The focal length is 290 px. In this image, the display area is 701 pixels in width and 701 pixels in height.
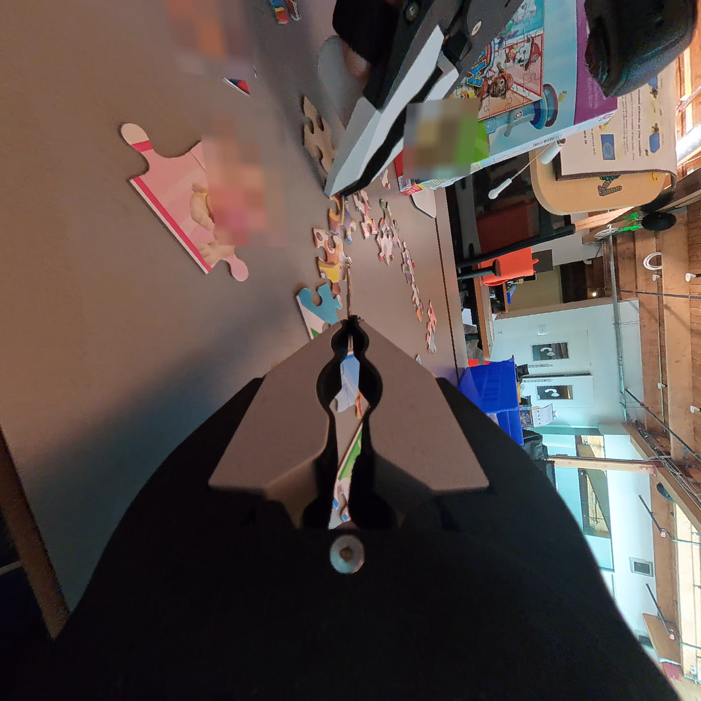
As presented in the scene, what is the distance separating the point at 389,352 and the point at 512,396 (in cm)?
44.4

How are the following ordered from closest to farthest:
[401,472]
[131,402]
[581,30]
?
[401,472] < [131,402] < [581,30]

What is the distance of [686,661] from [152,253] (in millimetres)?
8798

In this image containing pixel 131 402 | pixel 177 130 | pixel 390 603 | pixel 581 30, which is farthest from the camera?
pixel 581 30

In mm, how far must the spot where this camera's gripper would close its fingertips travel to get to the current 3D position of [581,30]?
356

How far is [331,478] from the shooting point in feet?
0.595

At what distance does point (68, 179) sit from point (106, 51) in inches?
2.04

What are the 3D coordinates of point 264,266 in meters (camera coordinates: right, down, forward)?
(-0.045, -0.044, 0.154)

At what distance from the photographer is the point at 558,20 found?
26.6 cm

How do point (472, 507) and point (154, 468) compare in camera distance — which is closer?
point (472, 507)

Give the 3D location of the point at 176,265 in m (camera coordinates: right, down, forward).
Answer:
(-0.067, -0.033, 0.113)

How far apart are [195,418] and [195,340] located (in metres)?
0.031

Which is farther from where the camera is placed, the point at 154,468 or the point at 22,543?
the point at 154,468

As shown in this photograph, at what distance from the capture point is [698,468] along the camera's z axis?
15.438ft

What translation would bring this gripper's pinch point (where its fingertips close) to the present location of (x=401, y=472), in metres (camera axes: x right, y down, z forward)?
(0.011, 0.042, -0.086)

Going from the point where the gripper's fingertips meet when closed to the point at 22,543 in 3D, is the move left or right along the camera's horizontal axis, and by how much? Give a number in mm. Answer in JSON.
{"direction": "left", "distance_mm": 82}

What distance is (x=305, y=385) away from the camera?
0.091 metres

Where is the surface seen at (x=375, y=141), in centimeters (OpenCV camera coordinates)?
(1.5, -12.8, 18.0)

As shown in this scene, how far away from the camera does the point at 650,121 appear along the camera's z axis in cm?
39.7

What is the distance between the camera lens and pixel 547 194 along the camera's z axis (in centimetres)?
37.4

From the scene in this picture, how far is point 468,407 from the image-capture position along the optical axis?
0.084 meters

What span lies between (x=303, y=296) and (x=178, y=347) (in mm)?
84

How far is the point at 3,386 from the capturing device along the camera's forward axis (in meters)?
0.072

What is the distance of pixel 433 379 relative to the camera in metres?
0.095

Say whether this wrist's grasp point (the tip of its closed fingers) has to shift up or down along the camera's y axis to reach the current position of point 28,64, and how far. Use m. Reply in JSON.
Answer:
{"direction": "up", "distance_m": 0.065}

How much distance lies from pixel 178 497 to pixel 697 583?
8.134m

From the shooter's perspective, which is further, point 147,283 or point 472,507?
point 147,283
